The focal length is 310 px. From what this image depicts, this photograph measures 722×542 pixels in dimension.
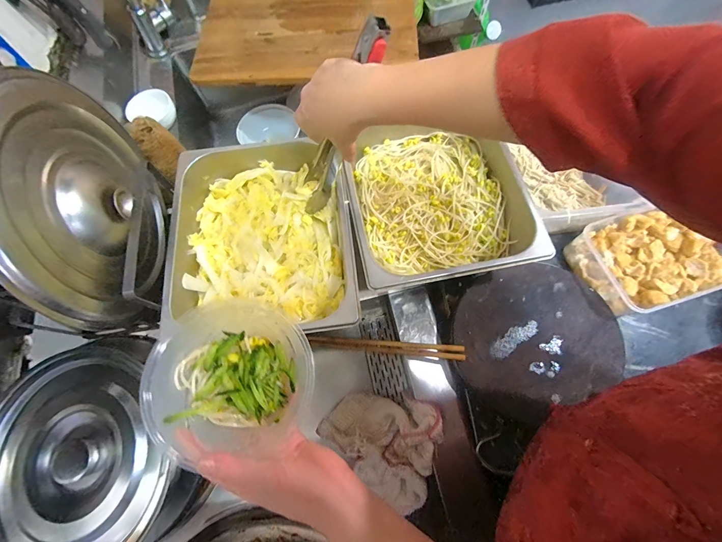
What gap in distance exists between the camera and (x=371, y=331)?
571mm

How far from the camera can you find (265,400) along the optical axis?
0.31 meters

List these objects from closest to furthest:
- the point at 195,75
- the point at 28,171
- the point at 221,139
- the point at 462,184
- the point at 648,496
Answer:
1. the point at 648,496
2. the point at 28,171
3. the point at 462,184
4. the point at 195,75
5. the point at 221,139

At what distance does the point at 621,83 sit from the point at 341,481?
1.213 feet

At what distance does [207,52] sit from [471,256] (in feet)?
2.54

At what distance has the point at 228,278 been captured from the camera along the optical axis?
1.634 feet

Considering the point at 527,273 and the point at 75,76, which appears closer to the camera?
the point at 527,273

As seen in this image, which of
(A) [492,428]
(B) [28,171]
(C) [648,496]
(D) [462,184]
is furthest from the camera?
(D) [462,184]

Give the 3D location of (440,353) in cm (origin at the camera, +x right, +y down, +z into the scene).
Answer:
(12.2, 12.7, 48.0)

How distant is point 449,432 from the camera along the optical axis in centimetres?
48.0

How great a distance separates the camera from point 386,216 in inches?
21.74

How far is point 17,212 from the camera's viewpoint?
308 millimetres

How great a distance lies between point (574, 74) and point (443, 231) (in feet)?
1.06

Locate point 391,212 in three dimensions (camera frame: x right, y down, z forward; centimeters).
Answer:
(5.4, -10.3, 54.9)

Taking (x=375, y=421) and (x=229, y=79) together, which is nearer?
(x=375, y=421)

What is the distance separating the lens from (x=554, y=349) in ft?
1.60

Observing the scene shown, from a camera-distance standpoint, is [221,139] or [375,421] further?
[221,139]

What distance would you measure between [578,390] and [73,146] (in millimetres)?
761

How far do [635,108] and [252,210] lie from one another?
494mm

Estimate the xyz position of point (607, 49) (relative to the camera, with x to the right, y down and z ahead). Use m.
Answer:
(0.158, -0.141, 0.198)

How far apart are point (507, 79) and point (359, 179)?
0.39 metres

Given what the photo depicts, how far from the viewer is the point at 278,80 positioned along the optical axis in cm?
72.4

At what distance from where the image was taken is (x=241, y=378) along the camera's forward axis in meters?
0.32
